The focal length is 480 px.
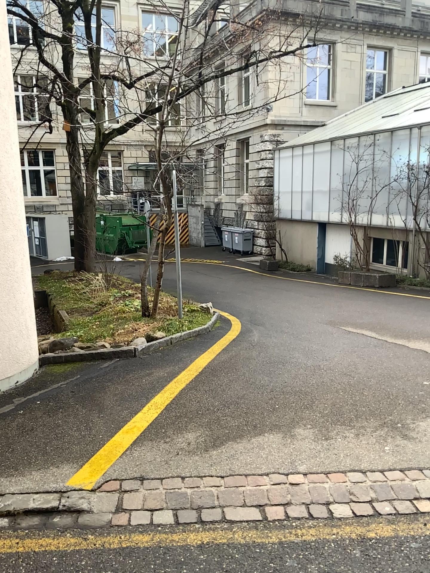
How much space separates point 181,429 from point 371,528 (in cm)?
138

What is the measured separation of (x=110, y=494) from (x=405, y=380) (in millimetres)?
2904

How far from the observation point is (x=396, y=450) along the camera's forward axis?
3.00 meters

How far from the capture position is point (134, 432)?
10.5 ft

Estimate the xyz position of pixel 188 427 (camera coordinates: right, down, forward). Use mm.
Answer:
(-180, 1024, 3307)

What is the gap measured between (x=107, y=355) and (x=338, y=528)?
10.5ft

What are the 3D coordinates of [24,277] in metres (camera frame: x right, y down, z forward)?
(-1.70, -0.02, 4.27)

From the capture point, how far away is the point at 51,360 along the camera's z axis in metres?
4.81

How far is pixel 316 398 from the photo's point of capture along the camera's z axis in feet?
12.7

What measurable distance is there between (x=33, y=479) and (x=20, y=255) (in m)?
2.18

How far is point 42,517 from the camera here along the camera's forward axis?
2.39 metres

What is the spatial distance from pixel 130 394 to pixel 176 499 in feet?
4.91

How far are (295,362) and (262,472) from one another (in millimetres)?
2230

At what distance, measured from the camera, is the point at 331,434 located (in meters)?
3.21

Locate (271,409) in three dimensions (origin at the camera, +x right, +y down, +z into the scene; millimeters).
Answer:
(435, 991, 3643)

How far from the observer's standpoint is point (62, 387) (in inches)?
159

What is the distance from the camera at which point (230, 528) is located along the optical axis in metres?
2.31

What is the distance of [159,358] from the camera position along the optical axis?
195 inches
